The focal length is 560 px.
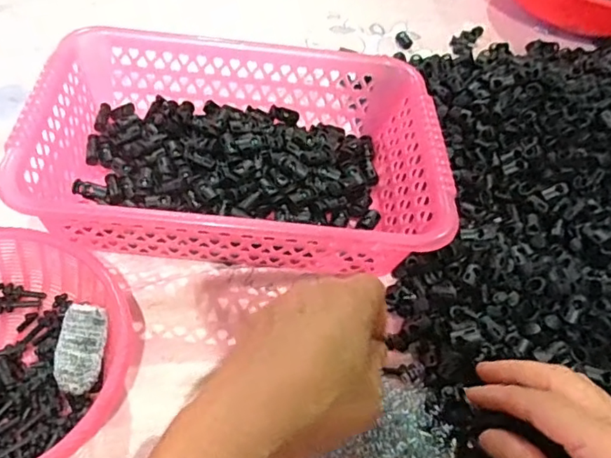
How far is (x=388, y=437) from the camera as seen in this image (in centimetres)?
34.5

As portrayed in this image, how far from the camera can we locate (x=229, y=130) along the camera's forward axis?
0.477 meters

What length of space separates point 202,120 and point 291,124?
82 mm

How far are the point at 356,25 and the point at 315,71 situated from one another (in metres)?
0.216

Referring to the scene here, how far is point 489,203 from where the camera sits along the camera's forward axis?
0.499 meters

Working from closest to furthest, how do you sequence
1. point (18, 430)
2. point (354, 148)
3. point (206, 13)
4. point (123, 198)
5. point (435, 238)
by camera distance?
point (18, 430), point (435, 238), point (123, 198), point (354, 148), point (206, 13)

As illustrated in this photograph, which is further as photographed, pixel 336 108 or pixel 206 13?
pixel 206 13

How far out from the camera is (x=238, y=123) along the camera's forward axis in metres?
0.488

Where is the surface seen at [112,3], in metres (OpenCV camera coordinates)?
(-0.226, -0.263, 0.635)

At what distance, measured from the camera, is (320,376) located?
0.795 feet

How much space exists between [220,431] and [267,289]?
0.200 meters

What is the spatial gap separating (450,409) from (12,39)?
21.57 inches

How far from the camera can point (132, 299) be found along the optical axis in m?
0.377

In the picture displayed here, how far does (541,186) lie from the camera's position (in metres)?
0.494

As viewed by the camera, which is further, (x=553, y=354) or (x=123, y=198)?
(x=123, y=198)

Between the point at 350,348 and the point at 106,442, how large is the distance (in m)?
0.170

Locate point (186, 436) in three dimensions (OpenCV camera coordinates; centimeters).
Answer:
(-4.8, 8.4, 21.8)

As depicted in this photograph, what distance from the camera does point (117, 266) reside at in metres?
0.400

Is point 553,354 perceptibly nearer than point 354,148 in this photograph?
Yes

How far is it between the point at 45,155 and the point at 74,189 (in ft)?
0.145

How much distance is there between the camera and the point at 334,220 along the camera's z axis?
458 millimetres

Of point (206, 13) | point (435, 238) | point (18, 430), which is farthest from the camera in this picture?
point (206, 13)

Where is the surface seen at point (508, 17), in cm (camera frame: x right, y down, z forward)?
(24.9, -26.4, 74.4)
